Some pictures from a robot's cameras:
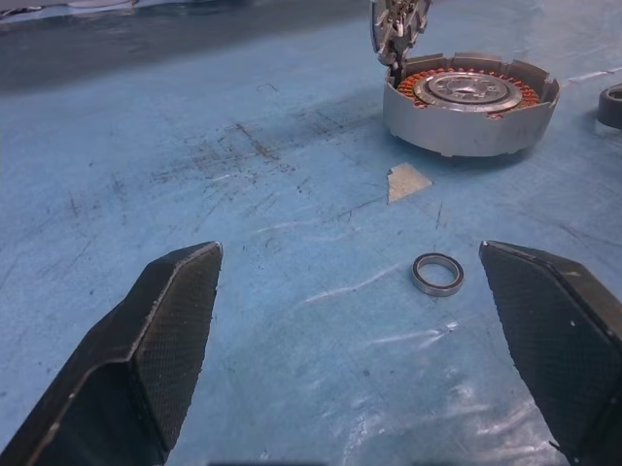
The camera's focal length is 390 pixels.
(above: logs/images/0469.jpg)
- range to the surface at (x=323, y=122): 10.0 inches.
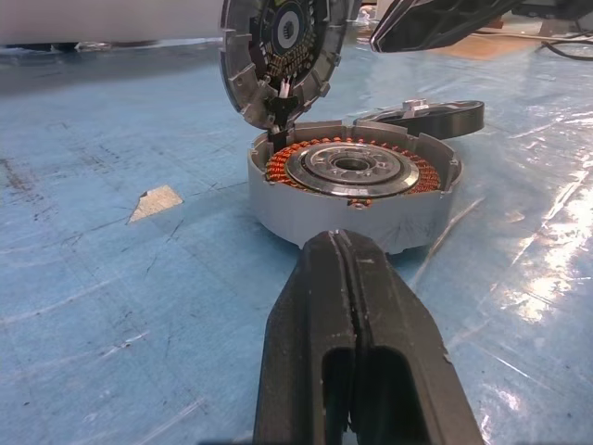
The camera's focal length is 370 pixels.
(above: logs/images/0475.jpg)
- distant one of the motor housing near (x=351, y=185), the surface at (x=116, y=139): The surface at (x=116, y=139).
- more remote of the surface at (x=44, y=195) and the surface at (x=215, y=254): The surface at (x=44, y=195).
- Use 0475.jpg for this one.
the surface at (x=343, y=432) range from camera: 2.5 inches.
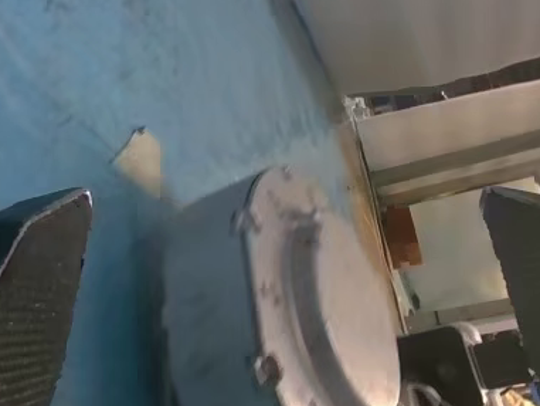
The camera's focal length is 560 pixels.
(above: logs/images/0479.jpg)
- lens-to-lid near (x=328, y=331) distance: 5.5 inches.
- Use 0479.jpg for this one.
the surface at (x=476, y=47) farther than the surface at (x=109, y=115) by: 28.5 inches.
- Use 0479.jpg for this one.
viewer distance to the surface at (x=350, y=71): 36.4 inches.
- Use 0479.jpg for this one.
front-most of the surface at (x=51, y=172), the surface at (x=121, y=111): The surface at (x=51, y=172).
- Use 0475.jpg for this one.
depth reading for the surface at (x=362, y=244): 3.4 inches.
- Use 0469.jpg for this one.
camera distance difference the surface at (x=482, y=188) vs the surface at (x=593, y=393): 5.2 inches.
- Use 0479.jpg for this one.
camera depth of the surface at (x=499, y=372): 10.5 inches.
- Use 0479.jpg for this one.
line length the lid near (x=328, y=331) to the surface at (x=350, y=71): 32.7 inches.
